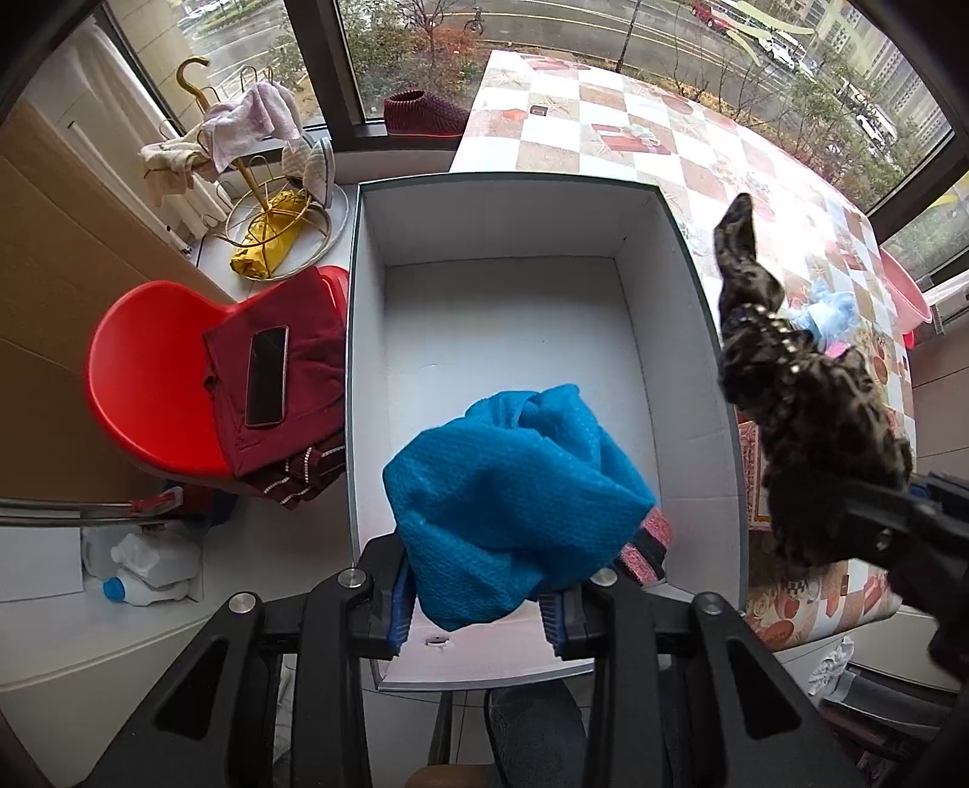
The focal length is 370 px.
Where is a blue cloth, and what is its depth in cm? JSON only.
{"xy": [513, 499], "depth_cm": 6.4}
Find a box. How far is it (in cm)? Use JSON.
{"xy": [486, 283], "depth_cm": 28.4}
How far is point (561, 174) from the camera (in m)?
0.198
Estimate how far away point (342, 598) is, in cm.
6.6
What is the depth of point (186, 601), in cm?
68.3
